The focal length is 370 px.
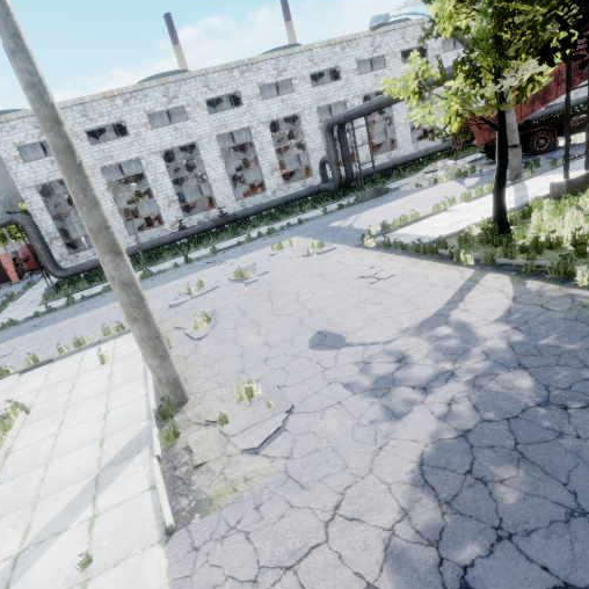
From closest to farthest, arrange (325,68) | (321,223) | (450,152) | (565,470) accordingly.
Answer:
(565,470) → (321,223) → (325,68) → (450,152)

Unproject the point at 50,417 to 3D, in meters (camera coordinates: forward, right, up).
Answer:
(8.00, -5.60, -2.84)

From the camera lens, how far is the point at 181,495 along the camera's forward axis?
496 centimetres

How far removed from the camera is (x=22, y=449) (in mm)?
7058

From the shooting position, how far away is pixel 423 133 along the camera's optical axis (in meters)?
42.6

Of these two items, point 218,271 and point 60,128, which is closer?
point 60,128

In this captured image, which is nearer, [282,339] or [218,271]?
[282,339]

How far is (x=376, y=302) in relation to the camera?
947 cm

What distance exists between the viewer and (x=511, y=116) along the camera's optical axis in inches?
681

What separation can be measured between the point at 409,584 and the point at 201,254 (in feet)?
69.5

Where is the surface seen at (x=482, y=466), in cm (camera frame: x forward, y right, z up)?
(435, 218, -202)

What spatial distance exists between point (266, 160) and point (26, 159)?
19609 mm

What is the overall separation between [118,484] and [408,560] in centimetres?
433

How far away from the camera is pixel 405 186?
25.5 meters

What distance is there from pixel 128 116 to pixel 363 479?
29.9 m

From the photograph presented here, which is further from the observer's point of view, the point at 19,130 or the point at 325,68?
the point at 325,68

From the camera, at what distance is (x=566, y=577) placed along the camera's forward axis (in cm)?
316

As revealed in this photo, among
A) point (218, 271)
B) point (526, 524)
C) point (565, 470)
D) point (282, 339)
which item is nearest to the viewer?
point (526, 524)

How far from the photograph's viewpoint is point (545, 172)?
18190 millimetres

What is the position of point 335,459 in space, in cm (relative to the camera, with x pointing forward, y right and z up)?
(495, 55, -225)

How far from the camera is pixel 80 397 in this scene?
8.61m

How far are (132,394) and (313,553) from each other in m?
5.79

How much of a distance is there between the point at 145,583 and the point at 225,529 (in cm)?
101
